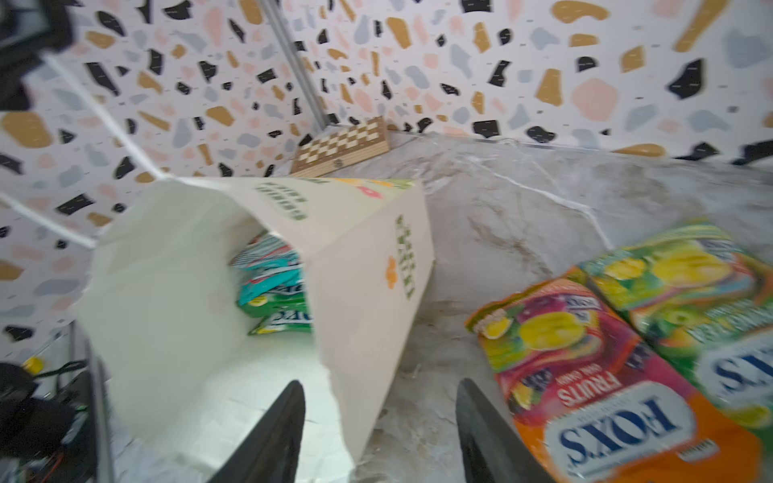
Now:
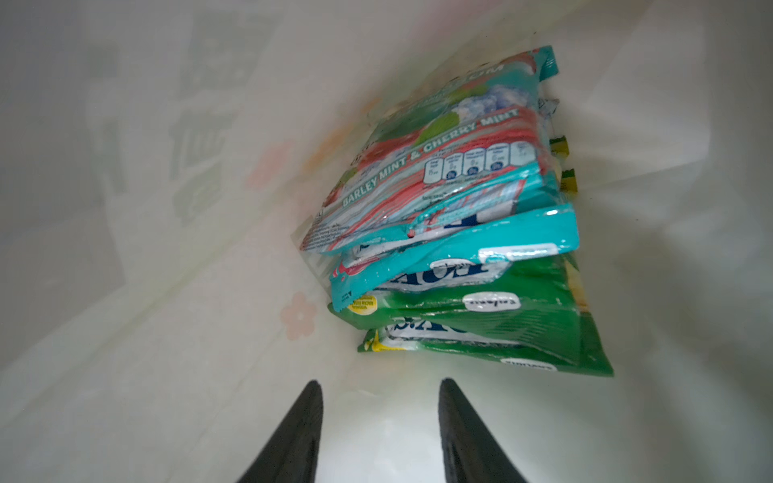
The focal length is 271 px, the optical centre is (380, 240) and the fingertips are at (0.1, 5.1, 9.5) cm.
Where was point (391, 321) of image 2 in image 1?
[272, 311]
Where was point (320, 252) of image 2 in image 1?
[240, 268]
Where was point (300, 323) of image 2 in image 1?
[216, 306]
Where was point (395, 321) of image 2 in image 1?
[275, 312]
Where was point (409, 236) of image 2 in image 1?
[288, 265]
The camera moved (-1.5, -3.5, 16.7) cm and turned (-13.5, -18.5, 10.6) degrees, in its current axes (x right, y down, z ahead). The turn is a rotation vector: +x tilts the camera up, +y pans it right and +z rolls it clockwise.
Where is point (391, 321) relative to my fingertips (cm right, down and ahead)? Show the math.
In image 1: (272, 311)
Lens distortion: small
Corrected for the turn = (272, 311) rotated by (13.5, 18.5, -10.6) degrees = (374, 252)
Parallax in y = 252 - 321 = -69 px
Pixels from centre = 252 - 240 = 12 px
Depth = (focal length * move down - pixels from centre * move ahead) / parallax = (271 * (-3.5) - 12 * 16.7) / (-69) = (-948.5 - 200.4) / (-69) = -1148.9 / (-69) = 16.7 cm
Right of the camera ≈ 0.7 cm
Down from the camera ≈ 4.7 cm
From the fingertips = (right, down, depth) - fingertips = (0.7, 4.7, 16.7) - (0.1, 5.1, 9.5) = (0.6, -0.4, 7.2) cm
Would the fingertips close on that exact spot? no
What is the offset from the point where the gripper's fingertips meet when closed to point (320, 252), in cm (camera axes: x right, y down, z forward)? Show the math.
In image 1: (240, 268)
Lens distortion: small
Corrected for the turn = (240, 268) rotated by (13.5, 18.5, -10.6) degrees = (339, 219)
Parallax in y = 219 - 252 = -33 px
Pixels from centre = 219 - 240 = -21 px
Depth = (focal length * move down - pixels from centre * move ahead) / parallax = (271 * (-3.5) - (-21) * 16.7) / (-33) = (-948.5 - (-350.7)) / (-33) = -597.8 / (-33) = 18.1 cm
Right of the camera = (x - centre x) * depth / focal length = (320 - 380) * 18.1 / 271 = -4.0 cm
Down from the camera = (y - centre y) * depth / focal length = (252 - 240) * 18.1 / 271 = 0.8 cm
From the fingertips = (right, down, depth) - fingertips = (-4.0, 0.8, 18.1) - (0.1, 5.1, 9.5) = (-4.1, -4.3, 8.6) cm
Would the fingertips close on that exact spot? no
